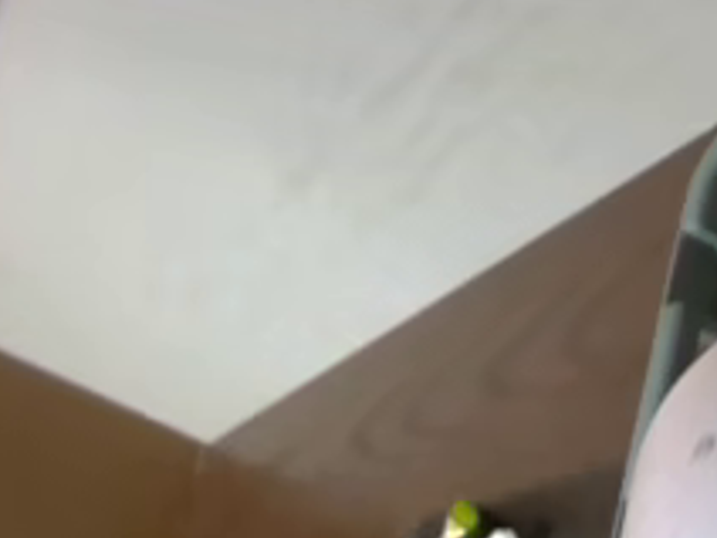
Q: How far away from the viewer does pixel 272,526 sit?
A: 94 cm
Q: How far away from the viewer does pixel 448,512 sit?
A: 61 cm
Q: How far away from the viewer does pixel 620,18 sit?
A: 54 cm
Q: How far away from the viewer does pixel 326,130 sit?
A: 71 cm
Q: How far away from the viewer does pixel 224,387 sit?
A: 115 cm
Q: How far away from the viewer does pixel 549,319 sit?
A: 64 cm
